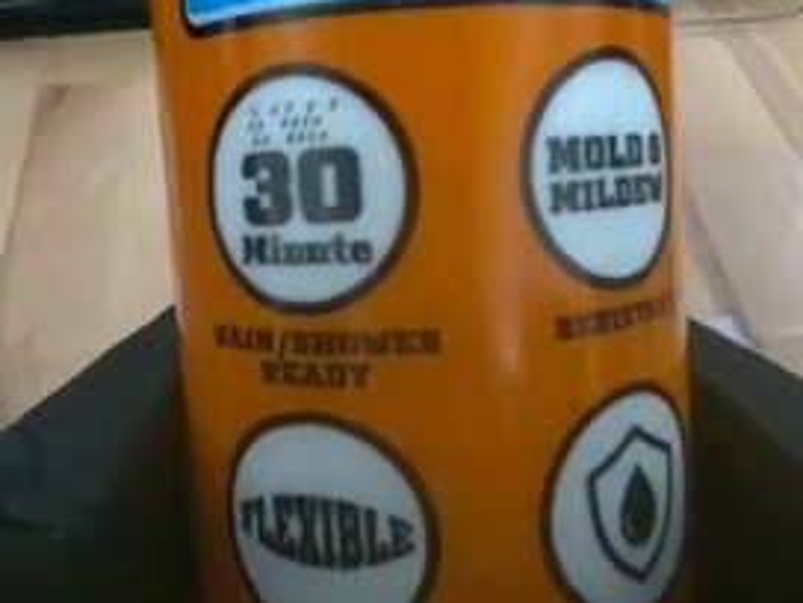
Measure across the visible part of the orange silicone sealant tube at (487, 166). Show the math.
True size ≈ 4.2 cm
Edges: (168, 180), (672, 158)
Size in pixels = √((672 - 168)² + (180 - 158)²) = 504 px
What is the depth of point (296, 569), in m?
0.074
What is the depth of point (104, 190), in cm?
41.8
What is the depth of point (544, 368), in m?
0.070
